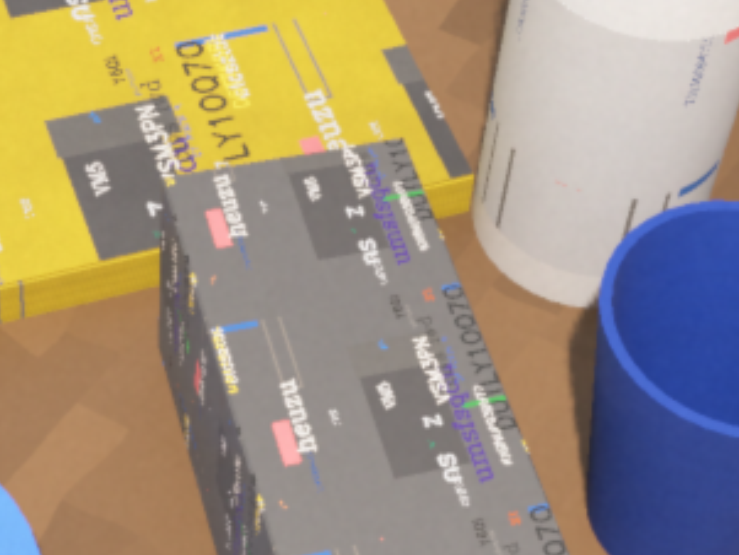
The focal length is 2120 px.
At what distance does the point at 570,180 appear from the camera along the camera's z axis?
58.7 centimetres

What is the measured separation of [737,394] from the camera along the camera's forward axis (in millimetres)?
580

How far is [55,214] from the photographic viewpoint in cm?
61.1

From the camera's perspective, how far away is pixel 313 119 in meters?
0.642

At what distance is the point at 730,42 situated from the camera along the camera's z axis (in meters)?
0.547

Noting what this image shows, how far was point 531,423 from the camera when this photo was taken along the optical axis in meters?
0.600

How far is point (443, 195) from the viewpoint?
0.636m

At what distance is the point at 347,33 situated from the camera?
2.186 feet

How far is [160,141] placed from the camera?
0.632 m
